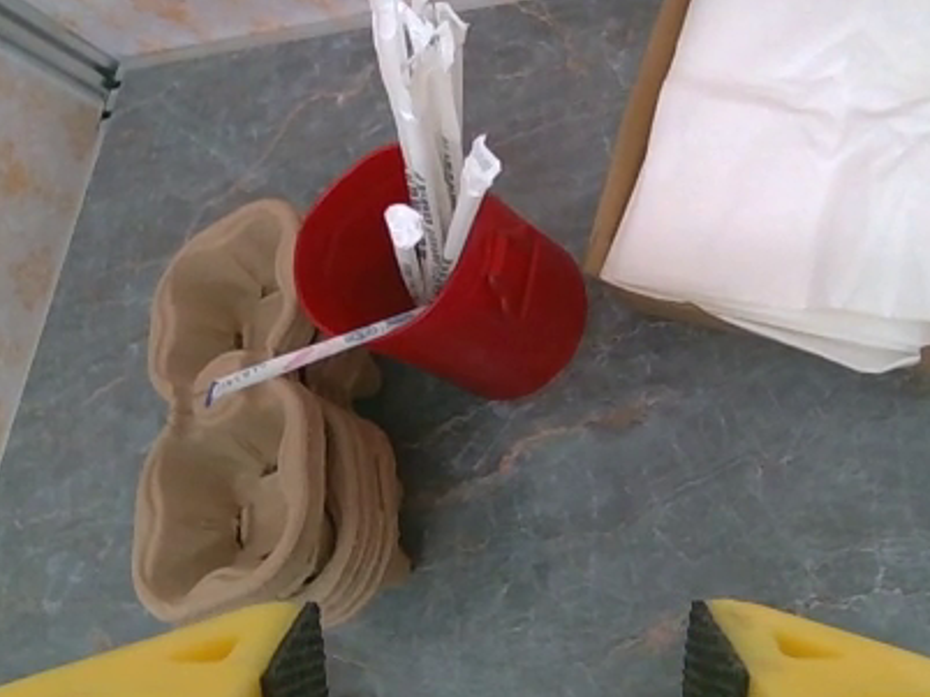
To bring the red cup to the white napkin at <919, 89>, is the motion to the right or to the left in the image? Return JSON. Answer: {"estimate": "right"}
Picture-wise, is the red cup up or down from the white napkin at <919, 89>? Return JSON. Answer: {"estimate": "down"}
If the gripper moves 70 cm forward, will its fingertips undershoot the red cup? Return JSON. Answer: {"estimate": false}
